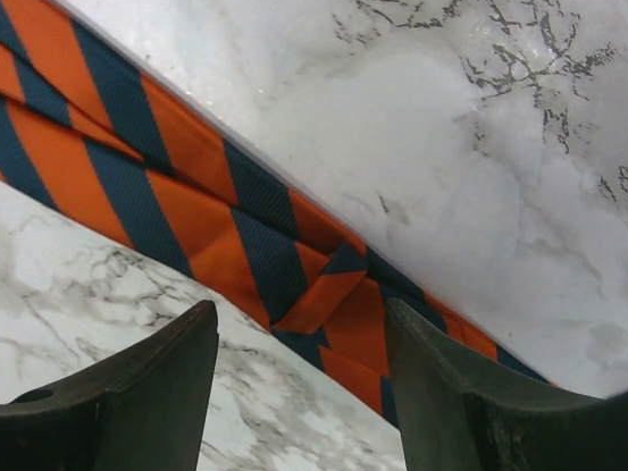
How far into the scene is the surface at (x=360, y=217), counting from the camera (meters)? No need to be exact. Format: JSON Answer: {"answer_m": 0.16}
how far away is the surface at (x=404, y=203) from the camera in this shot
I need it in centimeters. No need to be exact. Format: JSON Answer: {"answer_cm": 15}
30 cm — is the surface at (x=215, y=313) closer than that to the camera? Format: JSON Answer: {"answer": true}
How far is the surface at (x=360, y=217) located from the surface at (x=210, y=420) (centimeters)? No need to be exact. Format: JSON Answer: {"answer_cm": 13}
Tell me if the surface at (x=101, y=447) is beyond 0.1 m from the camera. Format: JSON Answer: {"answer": false}
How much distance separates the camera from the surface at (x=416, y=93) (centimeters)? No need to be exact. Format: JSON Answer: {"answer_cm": 14}
